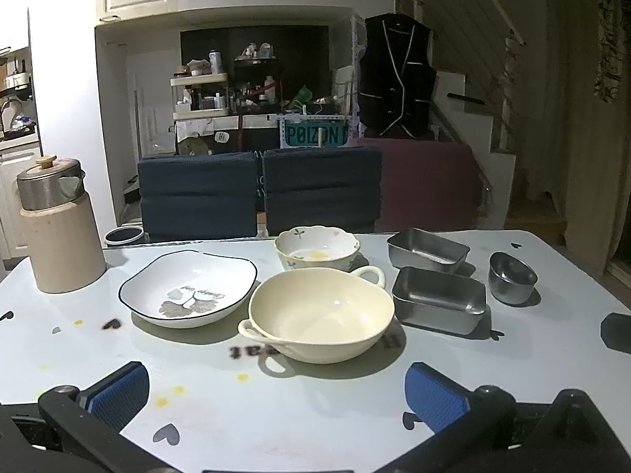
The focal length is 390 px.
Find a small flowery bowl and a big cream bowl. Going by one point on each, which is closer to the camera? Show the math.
Small flowery bowl: at (316, 249), depth ≈ 72.5 cm
Big cream bowl: at (320, 315), depth ≈ 55.0 cm
Comparison: 55.0 < 72.5
Answer: big cream bowl
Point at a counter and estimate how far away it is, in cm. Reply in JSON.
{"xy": [18, 364], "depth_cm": 45.2}
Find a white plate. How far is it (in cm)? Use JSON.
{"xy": [188, 289], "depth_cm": 61.6}
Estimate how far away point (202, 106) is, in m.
2.084
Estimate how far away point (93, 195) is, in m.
2.148
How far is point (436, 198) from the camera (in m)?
2.058
